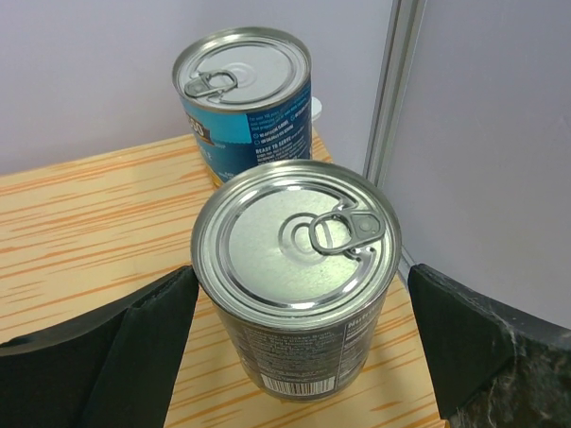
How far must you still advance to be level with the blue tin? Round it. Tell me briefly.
Approx. 12cm.
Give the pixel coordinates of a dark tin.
(x=296, y=245)
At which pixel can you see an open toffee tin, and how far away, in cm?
I can't find the open toffee tin in this picture.
